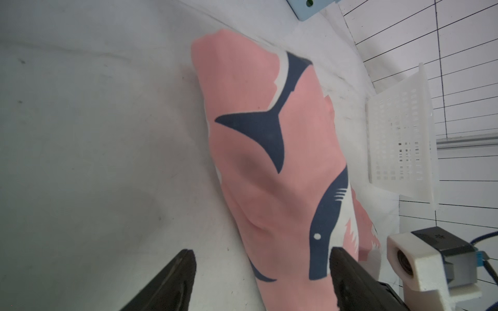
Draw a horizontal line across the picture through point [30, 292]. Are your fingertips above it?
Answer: Yes.
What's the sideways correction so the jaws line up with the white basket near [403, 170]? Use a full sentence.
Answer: The arm's lateral step to align the jaws with the white basket is 30.4 centimeters to the right.
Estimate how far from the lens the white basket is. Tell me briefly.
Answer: The depth of the white basket is 34.9 centimeters.
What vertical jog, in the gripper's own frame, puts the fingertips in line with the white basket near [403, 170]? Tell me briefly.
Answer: Shift 9.5 centimeters down.
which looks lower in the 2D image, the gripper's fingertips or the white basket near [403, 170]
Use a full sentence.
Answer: The gripper's fingertips are lower in the 2D image.
